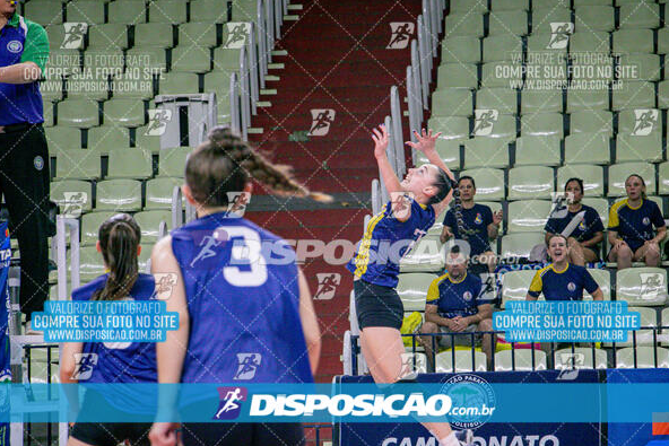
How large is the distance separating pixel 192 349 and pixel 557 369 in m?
4.52

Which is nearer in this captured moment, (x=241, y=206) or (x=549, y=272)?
(x=241, y=206)

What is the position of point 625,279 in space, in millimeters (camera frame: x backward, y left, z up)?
(-8818, -2579, -501)

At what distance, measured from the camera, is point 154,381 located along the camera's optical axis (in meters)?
4.60

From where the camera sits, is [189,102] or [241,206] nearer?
[241,206]

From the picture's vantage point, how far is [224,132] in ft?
10.0

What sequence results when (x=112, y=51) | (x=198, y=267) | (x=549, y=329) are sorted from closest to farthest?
(x=198, y=267), (x=549, y=329), (x=112, y=51)

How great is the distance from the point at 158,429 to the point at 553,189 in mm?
7460

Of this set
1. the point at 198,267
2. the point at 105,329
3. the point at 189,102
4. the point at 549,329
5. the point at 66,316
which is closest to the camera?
the point at 198,267

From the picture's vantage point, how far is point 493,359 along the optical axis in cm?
715

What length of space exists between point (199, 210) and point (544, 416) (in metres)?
4.55

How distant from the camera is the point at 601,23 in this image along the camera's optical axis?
12057mm

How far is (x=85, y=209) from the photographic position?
9.83 metres

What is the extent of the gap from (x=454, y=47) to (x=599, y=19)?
1.81 m

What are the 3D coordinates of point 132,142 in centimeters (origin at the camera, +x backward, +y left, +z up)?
(-1089, 221, 88)

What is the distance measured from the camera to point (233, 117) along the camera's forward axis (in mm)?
10704

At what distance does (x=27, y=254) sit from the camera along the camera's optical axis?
642 cm

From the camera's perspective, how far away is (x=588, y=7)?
12237 mm

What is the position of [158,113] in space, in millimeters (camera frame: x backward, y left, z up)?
(-10353, 1828, 1140)

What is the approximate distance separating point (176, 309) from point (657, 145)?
816 centimetres

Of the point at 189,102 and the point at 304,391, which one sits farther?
the point at 189,102

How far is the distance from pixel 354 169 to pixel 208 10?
3600 millimetres

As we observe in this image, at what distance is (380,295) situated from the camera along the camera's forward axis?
20.4 ft
